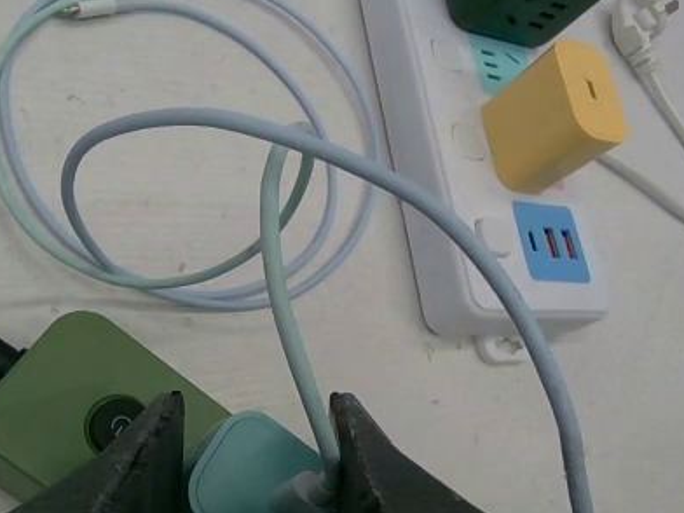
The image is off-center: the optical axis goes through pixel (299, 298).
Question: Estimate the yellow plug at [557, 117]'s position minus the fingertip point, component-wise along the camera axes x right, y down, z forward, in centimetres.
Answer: (10.0, -8.9, 9.4)

